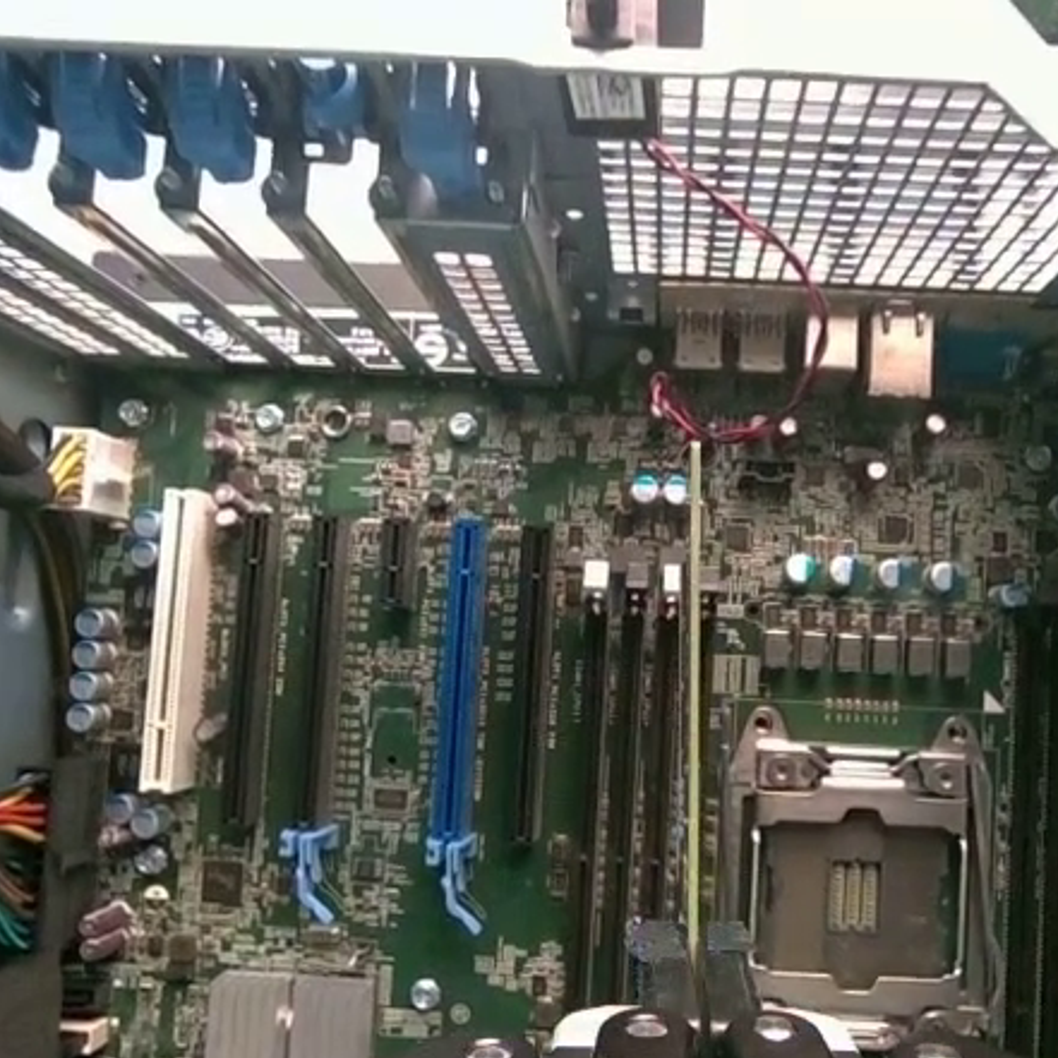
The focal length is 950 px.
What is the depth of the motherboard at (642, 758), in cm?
27.6
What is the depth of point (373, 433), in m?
0.28
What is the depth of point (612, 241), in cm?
22.7
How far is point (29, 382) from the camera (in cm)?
26.3
